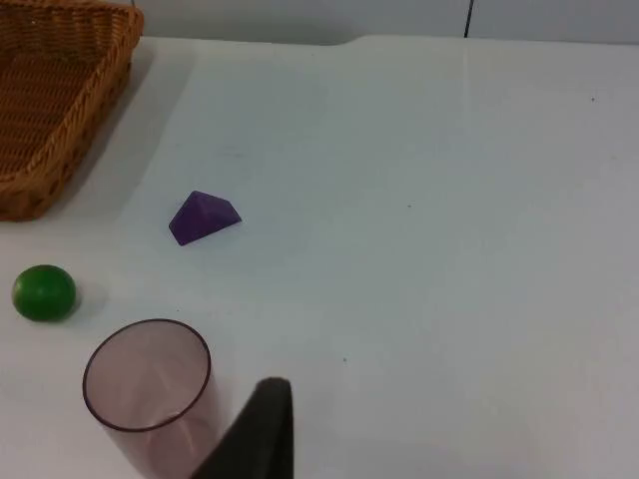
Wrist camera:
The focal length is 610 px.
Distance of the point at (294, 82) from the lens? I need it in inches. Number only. 26.6
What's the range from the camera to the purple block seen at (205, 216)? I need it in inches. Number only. 20.2
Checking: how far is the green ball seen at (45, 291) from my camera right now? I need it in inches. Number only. 17.6
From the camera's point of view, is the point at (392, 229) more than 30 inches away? Nope
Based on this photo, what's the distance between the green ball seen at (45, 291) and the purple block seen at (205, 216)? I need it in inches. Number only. 5.4
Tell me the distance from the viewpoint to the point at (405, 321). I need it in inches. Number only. 18.5
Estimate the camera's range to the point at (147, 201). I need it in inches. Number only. 21.9
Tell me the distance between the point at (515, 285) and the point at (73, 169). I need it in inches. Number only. 16.1
